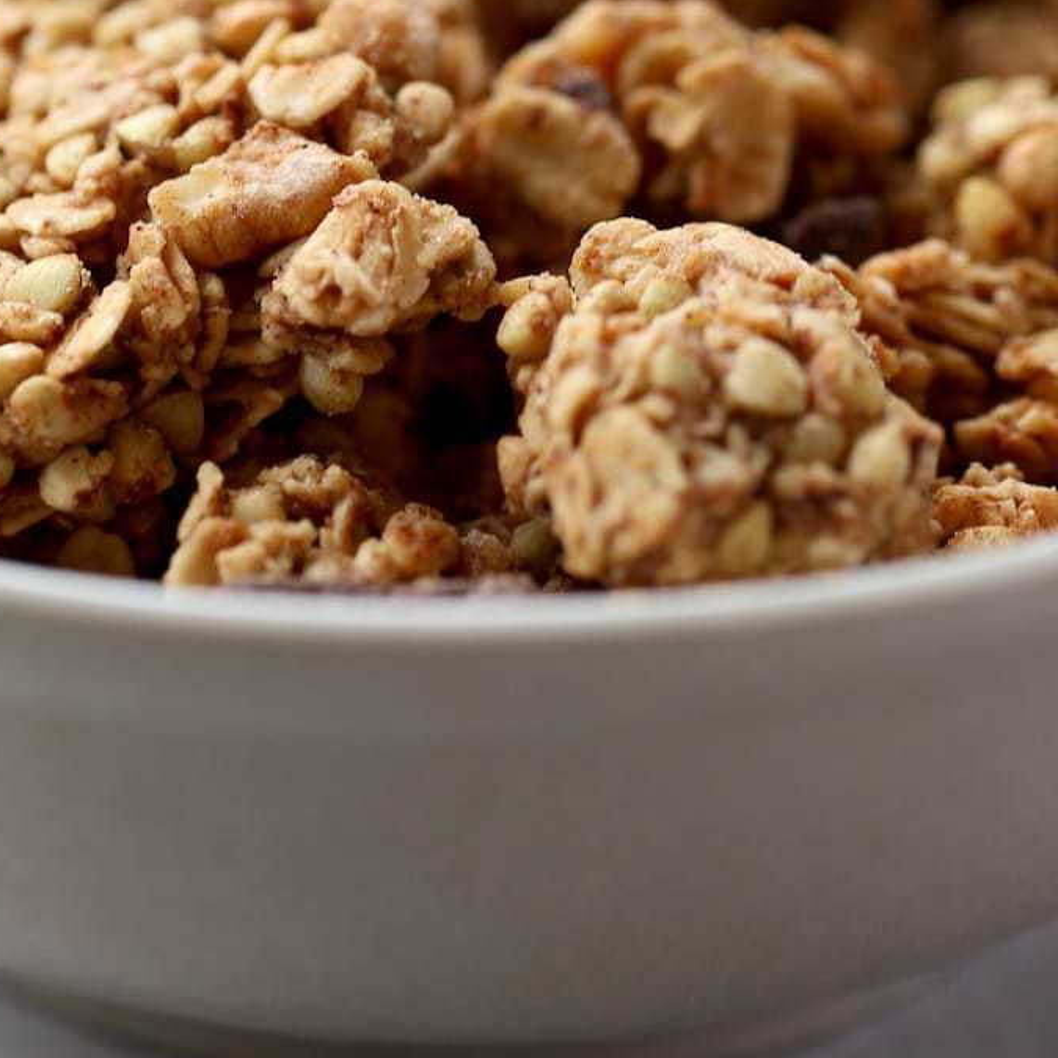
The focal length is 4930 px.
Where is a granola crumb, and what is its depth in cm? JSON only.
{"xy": [715, 419], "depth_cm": 30.4}
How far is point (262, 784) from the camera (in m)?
0.304
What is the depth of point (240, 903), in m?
0.313
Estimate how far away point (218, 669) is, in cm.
29.6
